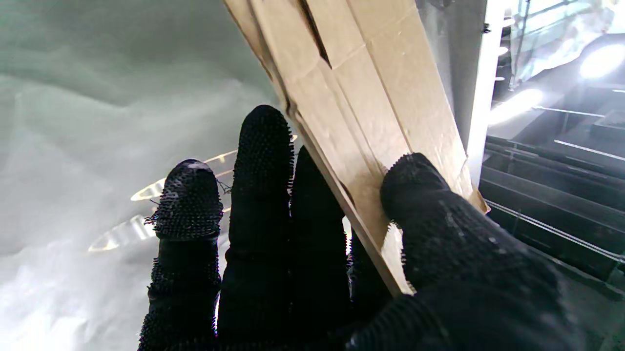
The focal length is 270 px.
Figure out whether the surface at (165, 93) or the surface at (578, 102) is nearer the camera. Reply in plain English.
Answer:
It's the surface at (165, 93).
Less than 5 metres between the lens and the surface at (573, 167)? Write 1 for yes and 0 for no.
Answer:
1
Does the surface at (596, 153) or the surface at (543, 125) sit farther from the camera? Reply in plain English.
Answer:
It would be the surface at (543, 125).
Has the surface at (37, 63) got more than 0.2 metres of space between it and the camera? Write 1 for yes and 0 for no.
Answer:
1
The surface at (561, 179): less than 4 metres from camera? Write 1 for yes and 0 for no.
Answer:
1
